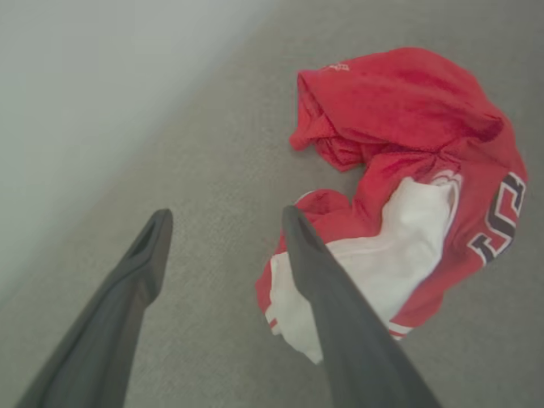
**Taking the white sleeve at column 390, row 255 as the reference, how far behind it is the point at column 488, row 330 in depth (centimeters)?**
3.5 cm

**Taking the point at column 59, row 306 as the reference, how far behind it is the point at column 96, row 18 in depth (centimeters)?**
5.6 cm

**Taking the point at column 335, row 133 as the reference, how far behind it is the point at column 258, row 102 in depth (centimeters)?**
8.4 cm

**camera to the point at column 174, row 33 distance pls
(in centimeters)**
42.1 cm

**what is distance between the point at column 96, row 18 and the white sleeve at column 390, row 255
(in centimeters)**
43.9 cm

**In this picture, how far from the camera is the point at column 127, row 147 (centimeters)?**
46.9 cm

**how far apart the point at column 127, row 147 and the point at column 174, row 33
(in centimeters)**
20.7 cm

